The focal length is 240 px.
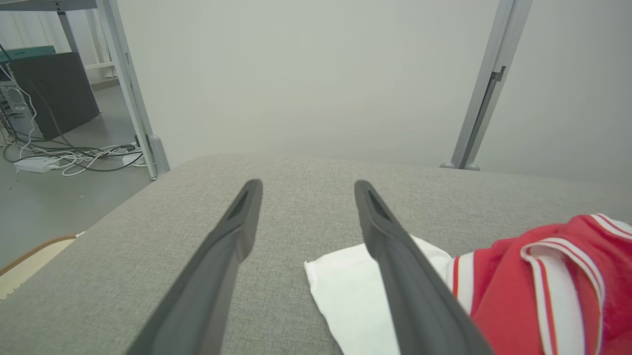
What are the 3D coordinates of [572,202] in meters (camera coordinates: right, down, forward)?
(0.346, 0.040, 0.308)

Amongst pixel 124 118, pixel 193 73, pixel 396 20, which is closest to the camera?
pixel 396 20

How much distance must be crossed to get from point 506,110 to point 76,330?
832mm

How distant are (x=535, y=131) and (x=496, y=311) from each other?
0.665 meters

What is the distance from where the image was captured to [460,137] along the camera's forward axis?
0.641m

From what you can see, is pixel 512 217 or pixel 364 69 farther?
pixel 364 69

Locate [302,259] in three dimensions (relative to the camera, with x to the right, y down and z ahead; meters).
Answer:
(-0.012, 0.082, 0.227)

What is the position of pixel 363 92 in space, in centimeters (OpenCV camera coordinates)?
(12.5, -20.9, 63.0)

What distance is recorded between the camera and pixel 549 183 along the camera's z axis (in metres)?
0.360

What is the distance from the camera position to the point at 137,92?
2.509ft

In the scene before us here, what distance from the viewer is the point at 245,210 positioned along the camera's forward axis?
0.085m

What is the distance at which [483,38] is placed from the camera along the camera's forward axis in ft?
1.724

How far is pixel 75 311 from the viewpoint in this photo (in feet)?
0.612

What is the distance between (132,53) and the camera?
69.3 cm

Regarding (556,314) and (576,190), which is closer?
(556,314)

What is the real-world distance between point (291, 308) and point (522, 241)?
0.187 metres

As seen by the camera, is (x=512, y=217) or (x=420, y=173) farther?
(x=420, y=173)

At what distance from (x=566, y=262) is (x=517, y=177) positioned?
27.8cm

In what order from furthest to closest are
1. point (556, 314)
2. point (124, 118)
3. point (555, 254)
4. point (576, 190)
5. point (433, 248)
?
point (124, 118) > point (576, 190) > point (433, 248) > point (555, 254) > point (556, 314)

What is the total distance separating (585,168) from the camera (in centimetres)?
61.9

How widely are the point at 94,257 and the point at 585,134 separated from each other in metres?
0.994

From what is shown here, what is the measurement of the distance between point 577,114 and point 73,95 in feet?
7.804

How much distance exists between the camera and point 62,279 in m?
0.216
